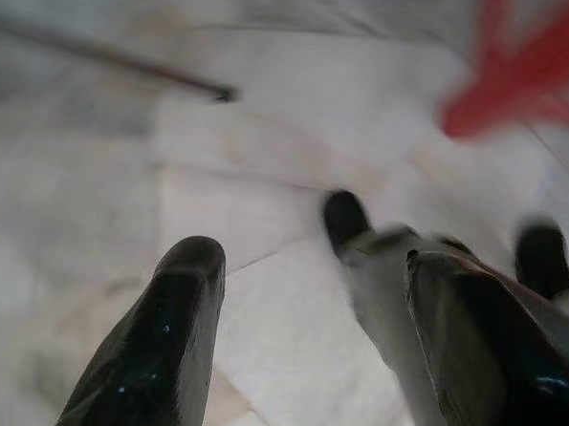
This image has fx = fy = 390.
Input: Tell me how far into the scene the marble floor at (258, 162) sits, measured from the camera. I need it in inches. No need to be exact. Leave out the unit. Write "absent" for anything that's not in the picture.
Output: 25
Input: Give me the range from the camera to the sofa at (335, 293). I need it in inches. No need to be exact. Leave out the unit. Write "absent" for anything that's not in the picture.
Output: absent
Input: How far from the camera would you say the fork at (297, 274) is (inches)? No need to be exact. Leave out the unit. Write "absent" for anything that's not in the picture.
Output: absent
